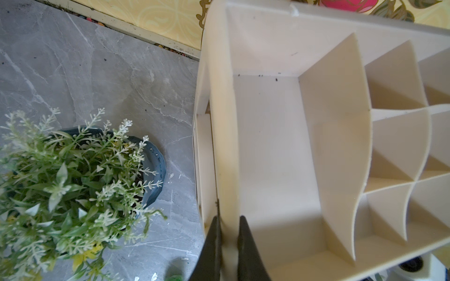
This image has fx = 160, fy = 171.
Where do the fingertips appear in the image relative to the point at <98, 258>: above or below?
Above.

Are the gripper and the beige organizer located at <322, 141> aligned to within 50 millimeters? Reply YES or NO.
NO.

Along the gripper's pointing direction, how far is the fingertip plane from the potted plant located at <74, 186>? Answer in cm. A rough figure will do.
4

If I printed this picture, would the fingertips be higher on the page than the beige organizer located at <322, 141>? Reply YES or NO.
NO.

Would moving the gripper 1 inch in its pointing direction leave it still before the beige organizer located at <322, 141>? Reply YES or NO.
YES.

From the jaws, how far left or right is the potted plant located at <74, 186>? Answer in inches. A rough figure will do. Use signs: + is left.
+5

